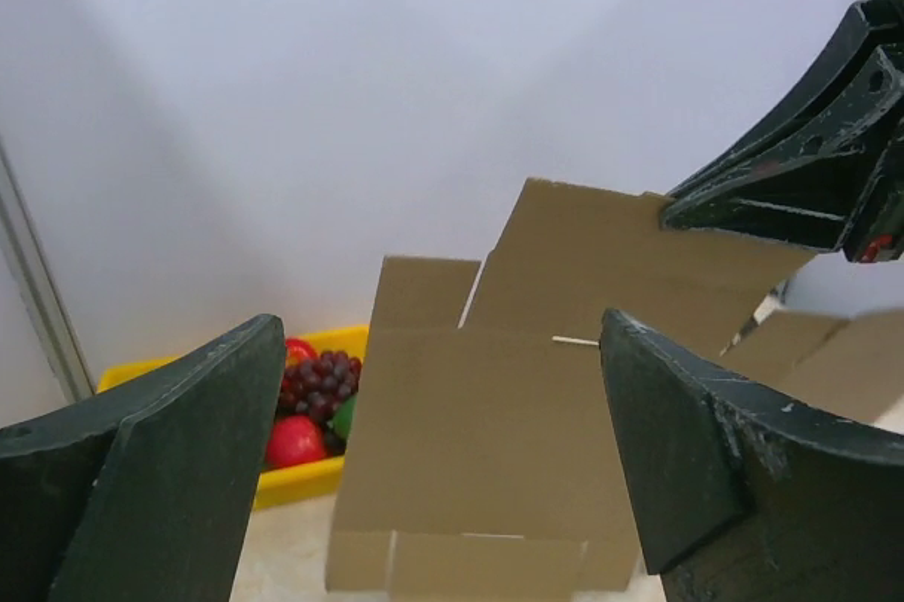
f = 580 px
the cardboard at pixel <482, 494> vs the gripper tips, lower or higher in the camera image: lower
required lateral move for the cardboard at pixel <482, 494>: right
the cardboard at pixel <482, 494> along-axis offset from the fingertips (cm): 6.3
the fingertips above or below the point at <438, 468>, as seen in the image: above
